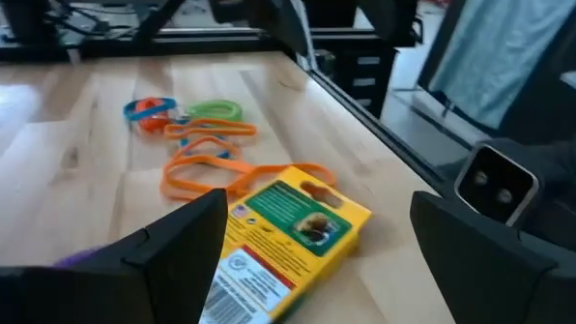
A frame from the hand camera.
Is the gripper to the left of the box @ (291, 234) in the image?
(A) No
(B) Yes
A
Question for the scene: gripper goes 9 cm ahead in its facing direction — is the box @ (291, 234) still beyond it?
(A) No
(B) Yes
A
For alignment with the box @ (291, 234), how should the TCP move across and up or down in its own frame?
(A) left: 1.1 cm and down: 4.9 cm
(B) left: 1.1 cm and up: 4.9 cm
A
